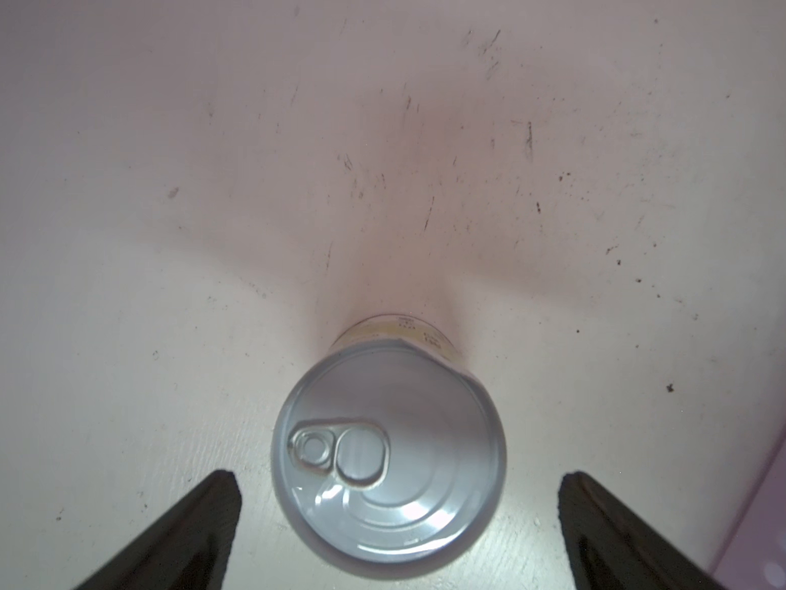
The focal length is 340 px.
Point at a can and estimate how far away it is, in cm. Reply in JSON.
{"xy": [390, 446], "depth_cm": 11.0}
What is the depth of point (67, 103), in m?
0.162
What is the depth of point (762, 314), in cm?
16.6
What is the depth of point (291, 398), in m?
0.110
